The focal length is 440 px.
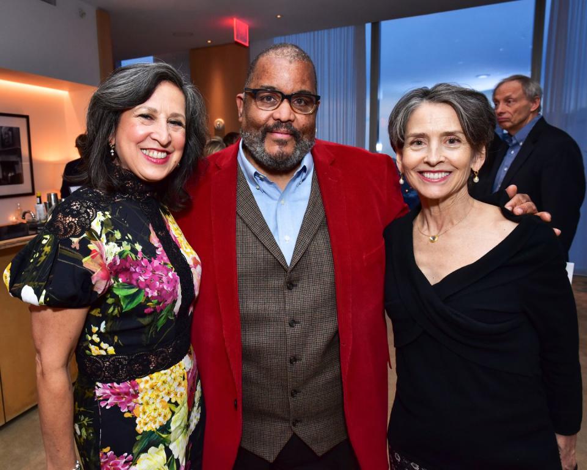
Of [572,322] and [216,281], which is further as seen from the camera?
[216,281]

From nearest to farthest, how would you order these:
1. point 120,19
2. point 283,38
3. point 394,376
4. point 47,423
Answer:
point 47,423
point 394,376
point 120,19
point 283,38

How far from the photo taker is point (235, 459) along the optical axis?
1409 mm

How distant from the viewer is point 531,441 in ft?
3.84

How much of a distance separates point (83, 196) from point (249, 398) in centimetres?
82

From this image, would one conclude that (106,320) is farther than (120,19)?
No

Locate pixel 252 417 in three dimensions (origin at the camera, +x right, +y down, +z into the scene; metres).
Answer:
(-0.14, 0.61, 1.47)

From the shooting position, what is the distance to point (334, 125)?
25.1 feet

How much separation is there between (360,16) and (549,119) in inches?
122

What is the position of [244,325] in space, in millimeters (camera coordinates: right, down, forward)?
(-157, 294, 1426)

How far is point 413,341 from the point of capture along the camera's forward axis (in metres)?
1.25

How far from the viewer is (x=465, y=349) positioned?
3.85ft

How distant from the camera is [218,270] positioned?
4.56 ft

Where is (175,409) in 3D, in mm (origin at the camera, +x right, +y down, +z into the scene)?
(-331, 487, 1234)

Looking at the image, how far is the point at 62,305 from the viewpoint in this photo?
1.03m

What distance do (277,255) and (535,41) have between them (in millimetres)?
6412

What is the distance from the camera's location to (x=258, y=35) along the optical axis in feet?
24.6

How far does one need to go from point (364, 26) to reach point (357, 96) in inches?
43.4

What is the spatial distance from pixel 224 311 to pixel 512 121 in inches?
112

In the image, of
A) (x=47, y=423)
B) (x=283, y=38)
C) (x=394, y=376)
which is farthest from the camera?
(x=283, y=38)

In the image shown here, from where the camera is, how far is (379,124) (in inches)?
299

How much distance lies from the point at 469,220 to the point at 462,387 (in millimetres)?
471

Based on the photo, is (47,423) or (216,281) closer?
(47,423)
